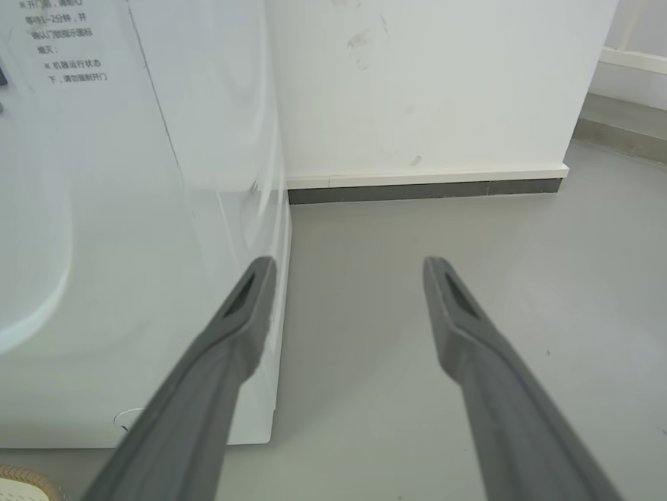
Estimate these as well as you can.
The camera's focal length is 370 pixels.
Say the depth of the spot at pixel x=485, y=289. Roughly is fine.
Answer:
Looks like 71 cm.
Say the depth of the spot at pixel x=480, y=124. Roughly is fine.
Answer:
Looks like 81 cm.
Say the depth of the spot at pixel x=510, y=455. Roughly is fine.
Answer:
Looks like 6 cm.
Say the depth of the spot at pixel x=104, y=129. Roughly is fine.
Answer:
Looks like 21 cm.
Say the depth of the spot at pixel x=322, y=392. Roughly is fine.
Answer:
Looks like 56 cm.
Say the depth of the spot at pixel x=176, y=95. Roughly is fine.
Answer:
Looks like 22 cm.
